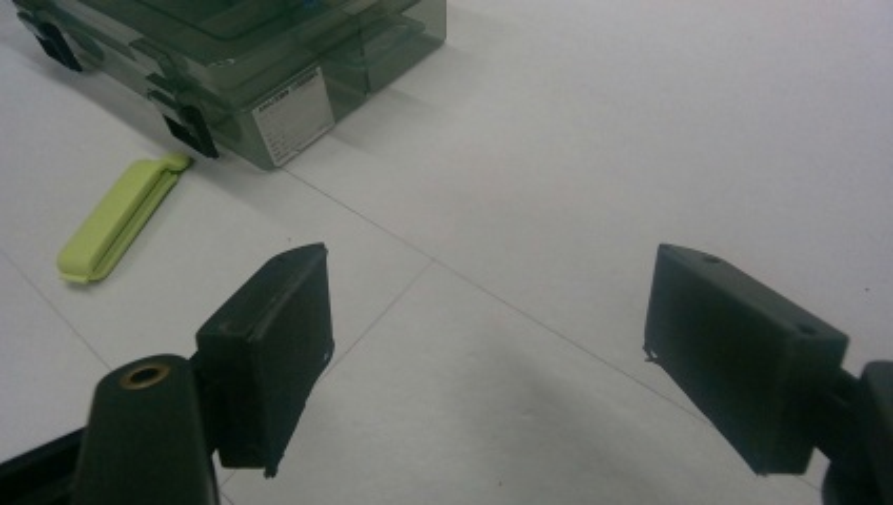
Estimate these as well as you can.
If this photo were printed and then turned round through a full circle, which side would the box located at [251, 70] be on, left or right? Left.
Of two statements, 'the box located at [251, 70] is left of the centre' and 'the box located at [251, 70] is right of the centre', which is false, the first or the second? The second.
